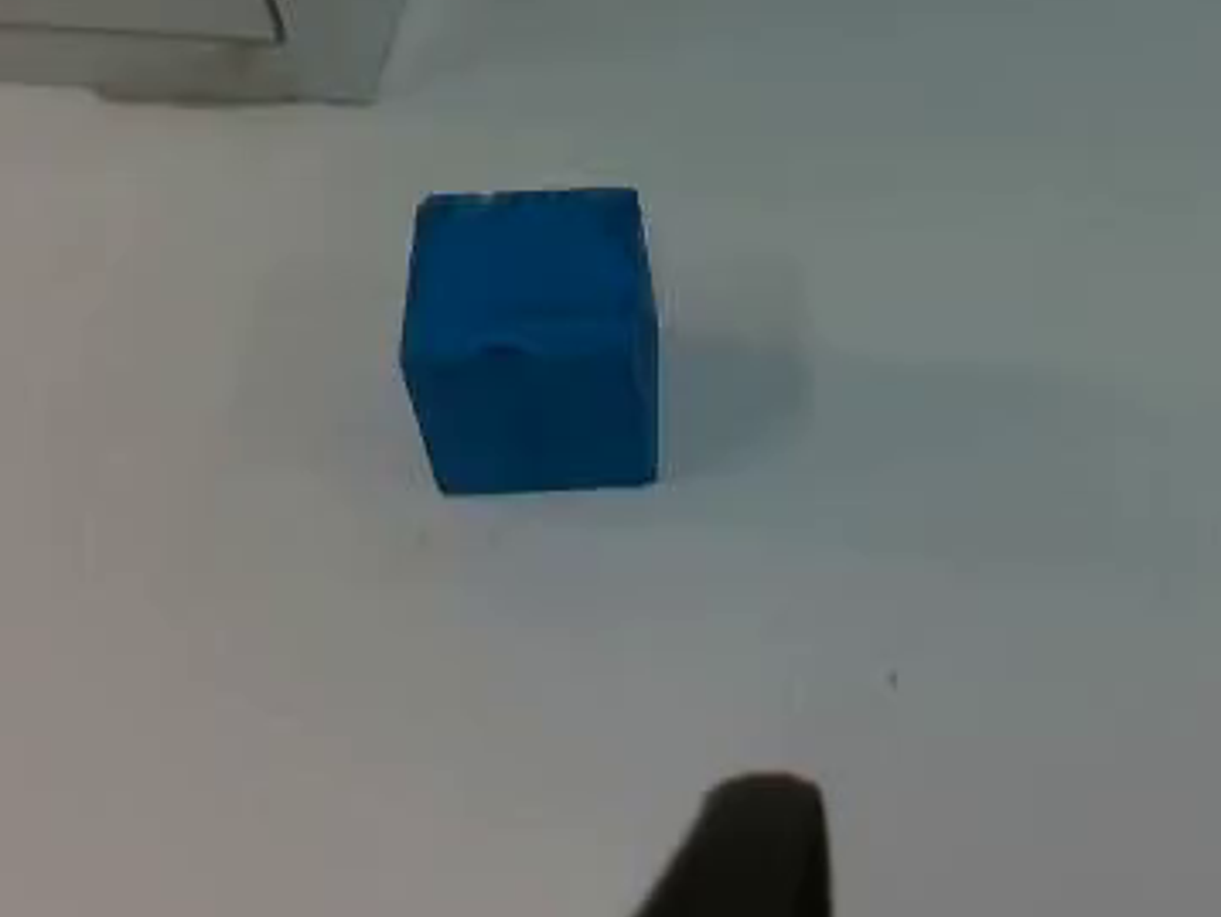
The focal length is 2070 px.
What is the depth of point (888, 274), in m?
0.521
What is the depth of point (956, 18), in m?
0.584
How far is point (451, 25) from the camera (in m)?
0.581
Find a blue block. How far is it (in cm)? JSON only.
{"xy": [533, 315], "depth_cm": 44.5}
